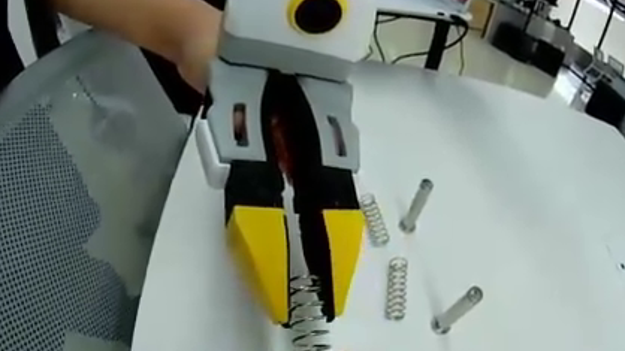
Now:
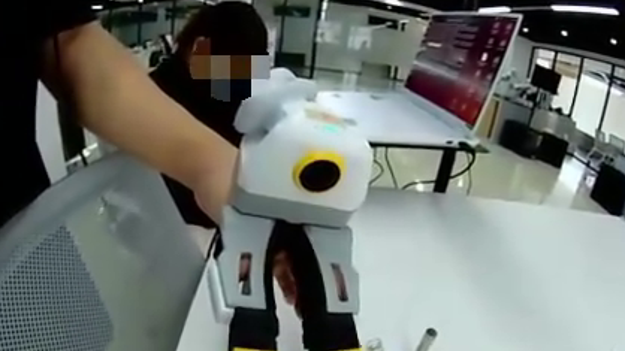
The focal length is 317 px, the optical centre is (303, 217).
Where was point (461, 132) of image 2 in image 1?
[453, 6]
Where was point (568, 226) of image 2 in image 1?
[563, 122]
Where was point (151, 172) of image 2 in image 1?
[129, 47]
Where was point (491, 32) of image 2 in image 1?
out of view
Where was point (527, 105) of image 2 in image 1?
[523, 11]
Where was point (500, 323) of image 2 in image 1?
[497, 193]
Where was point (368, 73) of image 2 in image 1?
out of view
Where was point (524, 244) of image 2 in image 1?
[519, 125]
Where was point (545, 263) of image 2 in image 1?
[540, 147]
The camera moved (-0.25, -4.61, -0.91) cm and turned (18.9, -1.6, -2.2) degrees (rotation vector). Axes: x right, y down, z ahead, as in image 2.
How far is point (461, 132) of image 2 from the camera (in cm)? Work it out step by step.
In image 1: (453, 6)
Lens distortion: too large to triangulate
Depth ≈ 48.9 cm
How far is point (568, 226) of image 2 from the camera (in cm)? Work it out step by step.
In image 1: (563, 122)
Lens distortion: too large to triangulate
Depth ≈ 59.1 cm
